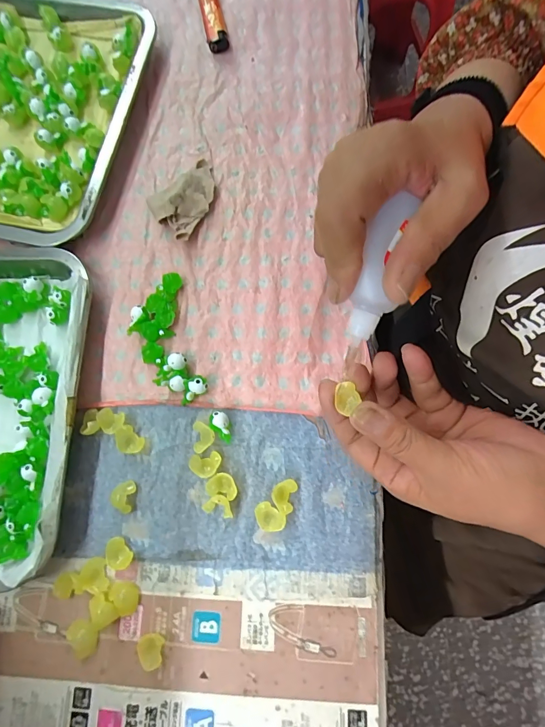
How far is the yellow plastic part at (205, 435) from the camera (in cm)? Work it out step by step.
Edges: (199, 420), (200, 454)
Physical size ≈ 2.6 cm
Apparent size = √((200 - 199)² + (454 - 420)²) = 34 px
Focal length ≈ 380 px
Distance = focal length · physical size / apparent size = 380 · 2.6 / 34 = 29.1 cm
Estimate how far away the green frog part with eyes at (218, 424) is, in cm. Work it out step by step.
Edges: (222, 411), (224, 441)
Physical size ≈ 2.3 cm
Apparent size = √((224 - 222)² + (441 - 411)²) = 30 px
Distance = focal length · physical size / apparent size = 380 · 2.3 / 30 = 29.1 cm
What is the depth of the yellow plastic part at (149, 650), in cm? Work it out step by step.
Edges: (151, 633), (151, 671)
Physical size ≈ 2.7 cm
Apparent size = 671 - 633 = 38 px
Distance = focal length · physical size / apparent size = 380 · 2.7 / 38 = 27.0 cm
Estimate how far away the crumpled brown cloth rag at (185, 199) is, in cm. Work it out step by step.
Edges: (151, 213), (212, 169)
Physical size ≈ 6.6 cm
Apparent size = √((212 - 151)² + (213 - 169)²) = 75 px
Distance = focal length · physical size / apparent size = 380 · 6.6 / 75 = 33.4 cm
